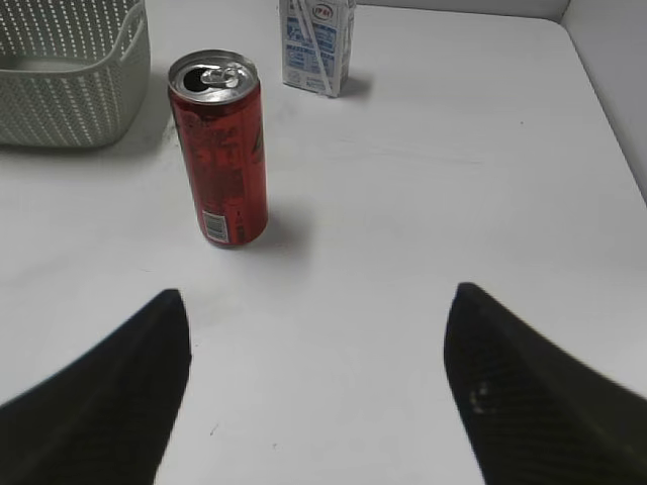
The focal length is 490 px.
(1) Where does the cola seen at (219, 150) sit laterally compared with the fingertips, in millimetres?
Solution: 58 millimetres to the left
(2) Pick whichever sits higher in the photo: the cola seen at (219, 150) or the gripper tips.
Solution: the cola seen at (219, 150)
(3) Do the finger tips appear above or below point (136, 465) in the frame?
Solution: above
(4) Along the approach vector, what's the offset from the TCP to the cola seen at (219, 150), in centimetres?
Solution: approximately 20 centimetres
